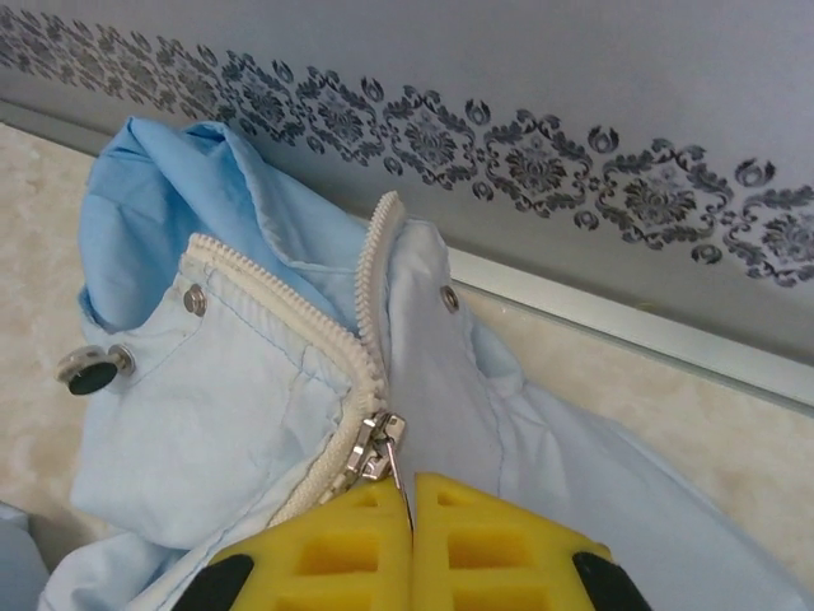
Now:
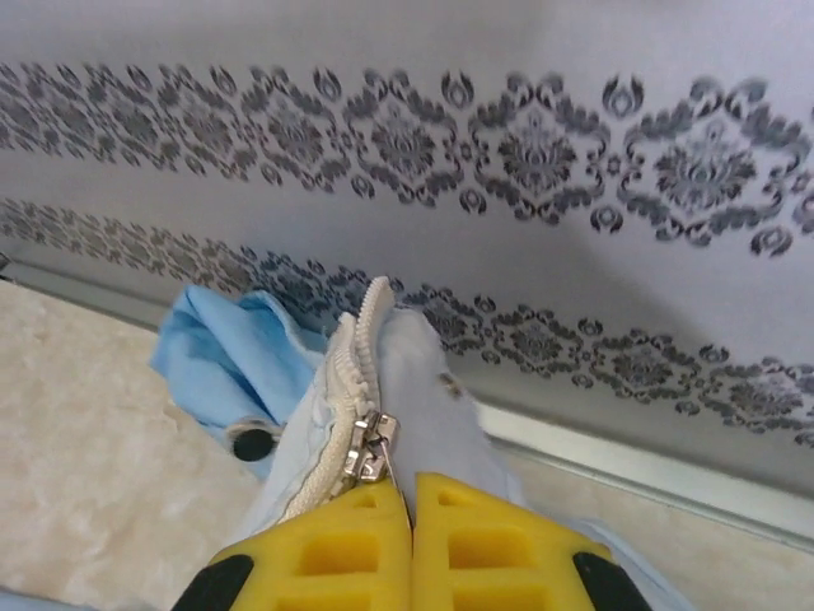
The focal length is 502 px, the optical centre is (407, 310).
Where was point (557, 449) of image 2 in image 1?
[652, 338]
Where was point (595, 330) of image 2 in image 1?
[764, 176]
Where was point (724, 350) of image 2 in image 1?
out of view
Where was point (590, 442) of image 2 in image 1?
[693, 332]
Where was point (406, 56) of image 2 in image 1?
out of view
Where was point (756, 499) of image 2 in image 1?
out of view
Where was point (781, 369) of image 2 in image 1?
out of view
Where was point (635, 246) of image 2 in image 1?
out of view
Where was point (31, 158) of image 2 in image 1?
out of view
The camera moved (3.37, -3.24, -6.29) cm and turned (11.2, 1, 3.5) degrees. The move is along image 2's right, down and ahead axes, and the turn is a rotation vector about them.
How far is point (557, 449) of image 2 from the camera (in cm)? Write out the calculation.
Match in image 1: (652, 338)
Lens distortion: small
Without the rotation = (652, 338) rotated by (-11.2, -1, -3.5) degrees = (652, 423)
Parallax in x = 652 − 557 = 95 px
Pixels from centre = 652 − 407 = 245 px
Depth = (focal length × move right − pixels from centre × move ahead) ÷ parallax = (502 × 3.37 − 245 × (-6.29)) ÷ 95 = (1691.74 − (-1541.05)) ÷ 95 = 3232.79 ÷ 95 = 34.0 cm
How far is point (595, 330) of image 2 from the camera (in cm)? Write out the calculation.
Match in image 1: (764, 176)
Lens distortion: small
Without the rotation = (764, 176) rotated by (-11.2, -1, -3.5) degrees = (733, 258)
Parallax in x = 733 − 595 = 138 px
Pixels from centre = 733 − 407 = 326 px
Depth = (focal length × move right − pixels from centre × move ahead) ÷ parallax = (502 × 3.37 − 326 × (-6.29)) ÷ 138 = (1691.74 − (-2050.54)) ÷ 138 = 3742.28 ÷ 138 = 27.1 cm
